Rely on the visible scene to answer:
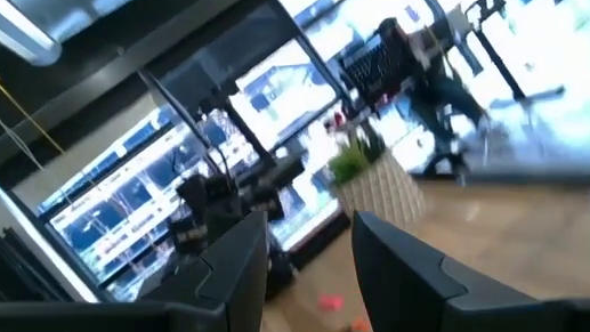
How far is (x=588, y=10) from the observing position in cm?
332.3

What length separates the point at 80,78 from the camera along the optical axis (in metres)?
2.847

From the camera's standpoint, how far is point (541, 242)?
16.53 inches

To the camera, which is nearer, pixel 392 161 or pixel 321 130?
pixel 392 161

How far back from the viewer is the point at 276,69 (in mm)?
3248

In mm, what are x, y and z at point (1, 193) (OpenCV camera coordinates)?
(-2269, 212, 2745)

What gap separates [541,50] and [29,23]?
3949 millimetres

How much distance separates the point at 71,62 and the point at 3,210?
1.243 meters

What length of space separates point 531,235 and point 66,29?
3.092 m

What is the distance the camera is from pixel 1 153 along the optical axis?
8.992 feet

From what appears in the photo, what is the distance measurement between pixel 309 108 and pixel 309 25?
0.721 m

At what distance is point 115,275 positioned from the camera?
3.073 m

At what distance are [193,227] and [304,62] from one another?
2.888 m

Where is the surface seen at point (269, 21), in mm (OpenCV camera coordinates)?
(-222, -1254, 3187)

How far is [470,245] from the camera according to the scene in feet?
1.623

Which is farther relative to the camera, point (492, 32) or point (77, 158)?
point (492, 32)

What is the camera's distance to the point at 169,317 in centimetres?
3.4

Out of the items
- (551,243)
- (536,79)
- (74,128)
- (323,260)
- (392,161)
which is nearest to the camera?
(551,243)

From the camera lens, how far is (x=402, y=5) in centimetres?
334.1

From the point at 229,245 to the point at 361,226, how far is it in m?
0.036

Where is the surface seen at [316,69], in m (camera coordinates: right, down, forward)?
(0.187, -0.862, 3.303)

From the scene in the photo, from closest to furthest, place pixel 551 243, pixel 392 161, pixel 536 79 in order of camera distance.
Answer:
pixel 551 243, pixel 392 161, pixel 536 79

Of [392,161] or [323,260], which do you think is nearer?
[392,161]
